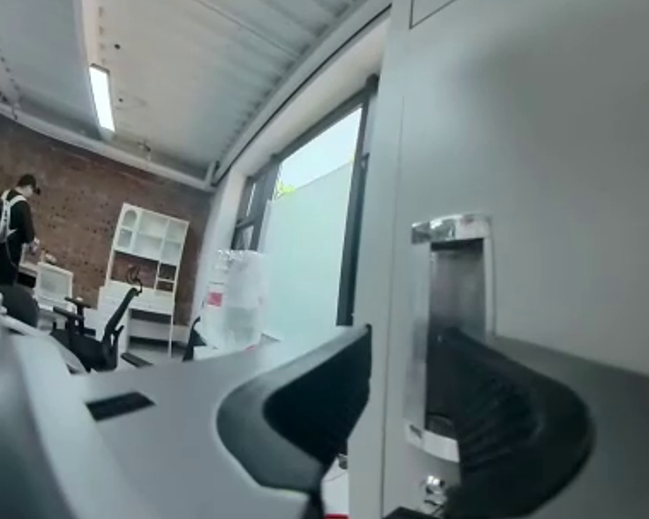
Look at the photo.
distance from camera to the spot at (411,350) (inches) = 4.6
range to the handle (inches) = 4.3
